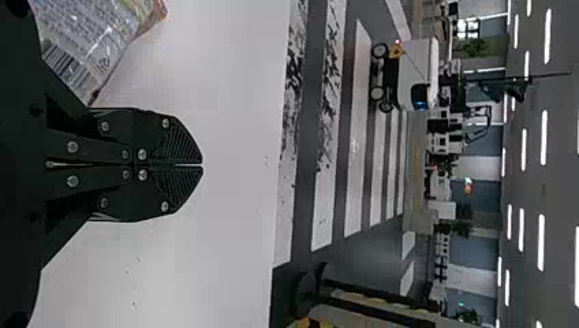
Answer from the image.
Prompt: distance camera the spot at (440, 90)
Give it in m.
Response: I'd say 8.016 meters.

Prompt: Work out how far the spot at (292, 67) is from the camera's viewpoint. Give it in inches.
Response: About 76.3 inches.

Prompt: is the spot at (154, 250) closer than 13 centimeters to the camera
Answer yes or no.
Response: No

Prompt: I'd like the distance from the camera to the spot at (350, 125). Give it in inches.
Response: That's 116.8 inches.

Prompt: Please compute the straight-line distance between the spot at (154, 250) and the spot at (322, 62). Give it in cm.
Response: I'd say 228.5 centimeters.

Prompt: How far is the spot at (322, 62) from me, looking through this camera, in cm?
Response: It's roughly 234.6 centimeters from the lens.

